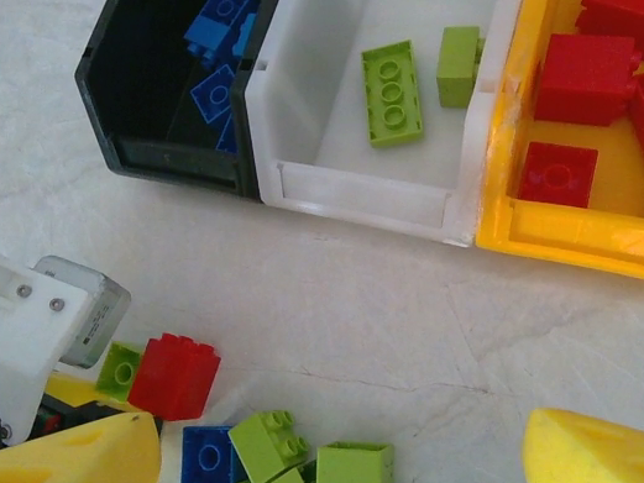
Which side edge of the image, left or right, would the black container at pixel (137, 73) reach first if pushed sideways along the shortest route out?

left

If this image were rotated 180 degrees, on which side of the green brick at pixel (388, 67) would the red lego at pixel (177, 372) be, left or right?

right

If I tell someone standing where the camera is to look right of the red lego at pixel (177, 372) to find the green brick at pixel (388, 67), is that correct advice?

yes

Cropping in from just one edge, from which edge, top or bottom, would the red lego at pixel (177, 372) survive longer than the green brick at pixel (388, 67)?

top

